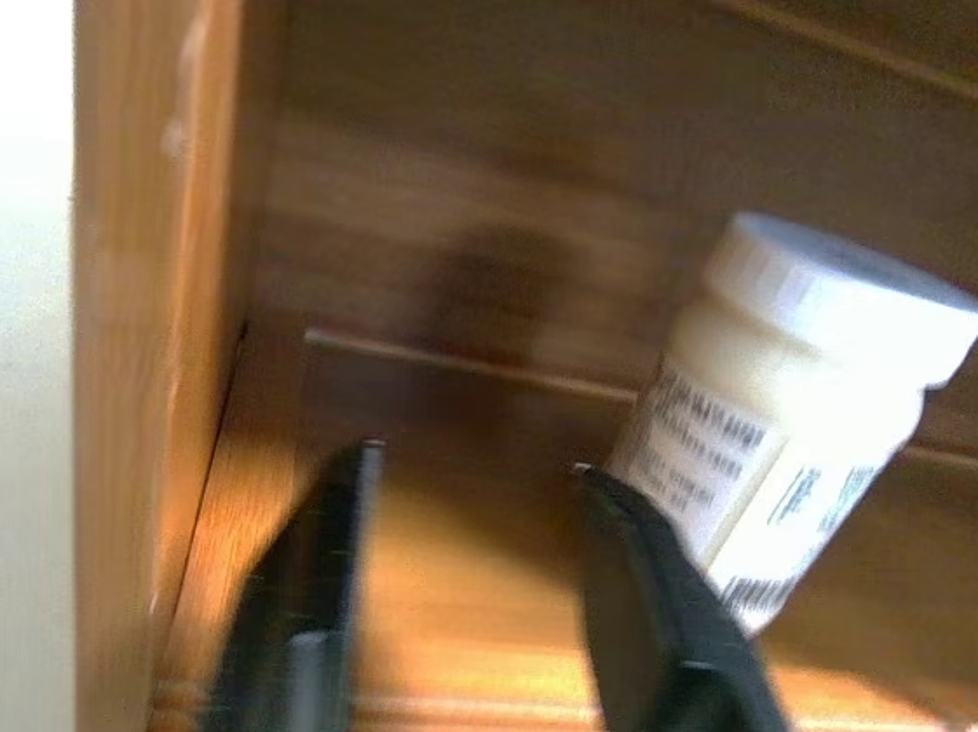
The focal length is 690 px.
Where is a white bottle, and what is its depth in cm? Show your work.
Position in the image: (806, 352)
Edge pixels: (670, 337), (874, 474)
Size in the image = √((874 − 670)² + (474 − 337)²) = 246 px
Real size ≈ 4.9 cm
Distance = focal length × real size / size in the image = 690 × 4.9 / 246 = 13.7 cm
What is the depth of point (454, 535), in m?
0.155
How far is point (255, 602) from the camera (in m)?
0.075
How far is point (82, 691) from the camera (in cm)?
10.5
